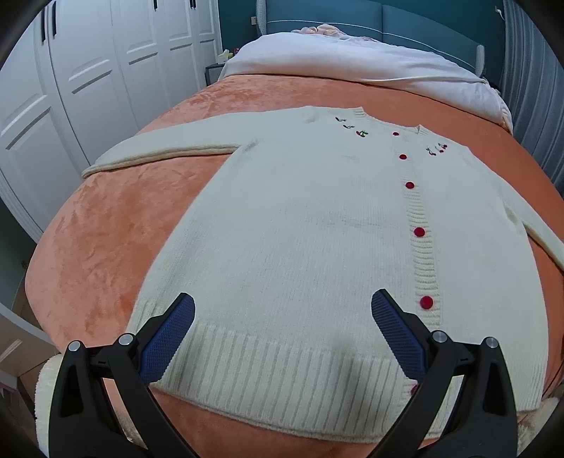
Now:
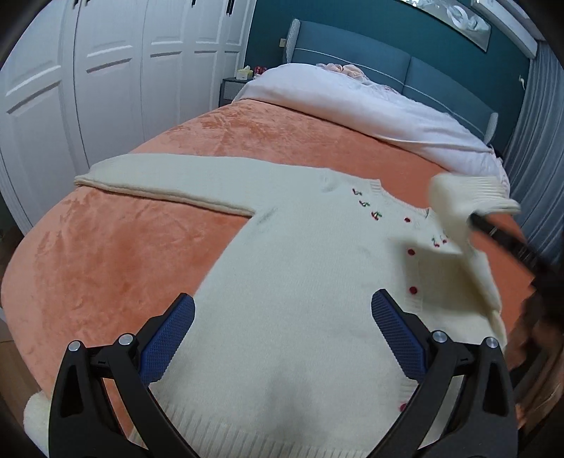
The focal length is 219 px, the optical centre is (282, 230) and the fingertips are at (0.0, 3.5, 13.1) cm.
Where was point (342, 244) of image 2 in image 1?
[327, 155]
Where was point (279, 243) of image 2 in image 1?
[263, 162]
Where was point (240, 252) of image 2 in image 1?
[228, 173]
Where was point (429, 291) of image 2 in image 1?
[428, 185]
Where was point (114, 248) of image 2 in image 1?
[121, 204]
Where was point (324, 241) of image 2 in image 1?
[308, 155]
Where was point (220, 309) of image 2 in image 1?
[210, 218]
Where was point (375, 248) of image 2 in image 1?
[363, 156]
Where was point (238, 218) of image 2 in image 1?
[228, 155]
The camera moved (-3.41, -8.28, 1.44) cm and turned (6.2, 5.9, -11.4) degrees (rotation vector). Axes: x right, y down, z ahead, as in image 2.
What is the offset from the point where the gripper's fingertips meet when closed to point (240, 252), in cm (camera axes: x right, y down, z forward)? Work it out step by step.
In image 1: (228, 173)
Lens distortion: too large to triangulate
Depth by eye ≈ 24.5 cm
Right of the camera ≈ -4.8 cm
Down from the camera ≈ 2.6 cm
From the fingertips = (right, down, depth) - fingertips = (-4.8, 2.6, 24.5) - (0.0, 3.5, 13.1) = (-4.8, -0.9, 11.4) cm
Is that point where the fingertips would close? no
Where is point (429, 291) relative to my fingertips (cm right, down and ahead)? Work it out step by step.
In image 1: (428, 185)
Lens distortion: too large to triangulate
Depth by eye ≈ 26.1 cm
Right of the camera ≈ 21.7 cm
Down from the camera ≈ 9.1 cm
From the fingertips = (right, down, depth) - fingertips = (21.7, 9.1, 26.1) - (0.0, 3.5, 13.1) = (21.7, 5.6, 13.0) cm
Is that point where the fingertips would close? no
